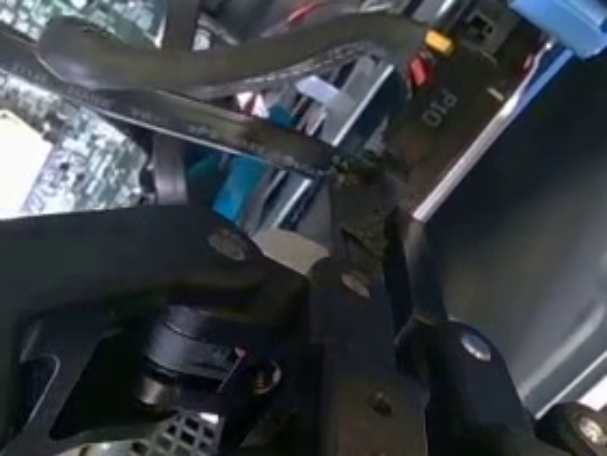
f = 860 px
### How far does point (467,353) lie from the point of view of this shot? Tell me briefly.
11.8 cm, roughly.

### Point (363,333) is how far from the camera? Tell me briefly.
10.7 cm from the camera.

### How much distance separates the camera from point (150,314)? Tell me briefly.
About 10.0 cm.

